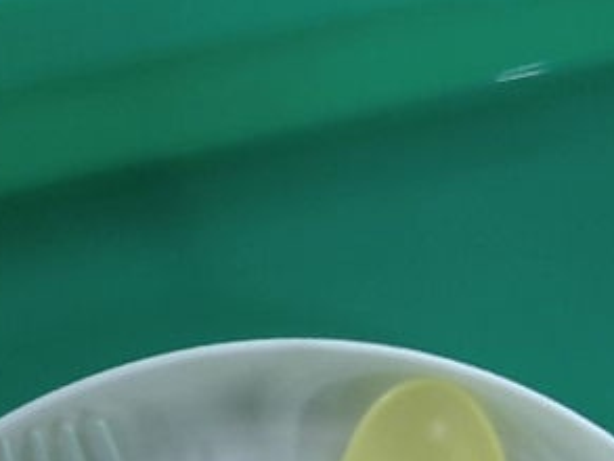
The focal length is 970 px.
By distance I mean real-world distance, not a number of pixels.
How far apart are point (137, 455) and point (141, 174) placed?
5.0 cm

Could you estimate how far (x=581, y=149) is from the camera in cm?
18.3

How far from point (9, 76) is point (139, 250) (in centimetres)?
4.1

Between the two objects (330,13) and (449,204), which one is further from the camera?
(449,204)

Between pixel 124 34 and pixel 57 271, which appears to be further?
pixel 57 271

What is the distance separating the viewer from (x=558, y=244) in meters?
0.181

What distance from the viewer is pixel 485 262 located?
0.593 feet

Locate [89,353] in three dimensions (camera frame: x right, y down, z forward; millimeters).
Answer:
(-39, 22, 177)

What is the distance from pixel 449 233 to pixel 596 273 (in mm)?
29

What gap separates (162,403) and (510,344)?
65mm

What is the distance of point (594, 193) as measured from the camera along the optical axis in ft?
0.598

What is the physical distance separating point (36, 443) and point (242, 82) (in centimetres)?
6.8

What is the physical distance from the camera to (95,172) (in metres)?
0.179

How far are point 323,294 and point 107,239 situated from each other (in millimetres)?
40

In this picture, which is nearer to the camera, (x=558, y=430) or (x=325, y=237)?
(x=558, y=430)

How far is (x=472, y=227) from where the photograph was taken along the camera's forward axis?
0.181 metres

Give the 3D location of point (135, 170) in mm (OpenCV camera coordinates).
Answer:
(-31, -11, 180)

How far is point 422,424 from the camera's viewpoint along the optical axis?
0.161 m

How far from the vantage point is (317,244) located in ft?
0.591

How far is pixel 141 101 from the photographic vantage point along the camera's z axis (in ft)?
0.543

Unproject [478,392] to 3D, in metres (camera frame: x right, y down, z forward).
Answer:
(0.028, 0.027, 0.158)
